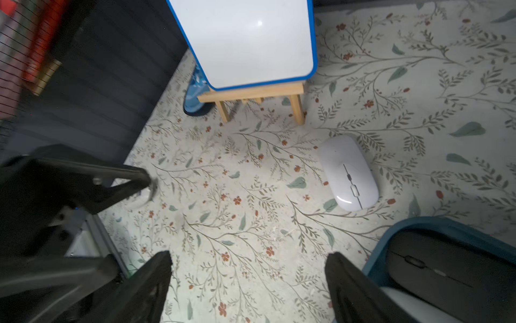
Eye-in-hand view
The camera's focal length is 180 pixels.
Q: From the camera's view, compared with the blue-framed whiteboard at pixel (x=251, y=39), is the white mouse right or left?
A. right
B. left
A: A. right
Q: If someone slid the white mouse over to the blue-framed whiteboard at pixel (x=251, y=39), would it travel up or down in the frame?
A. up
B. down
A: A. up
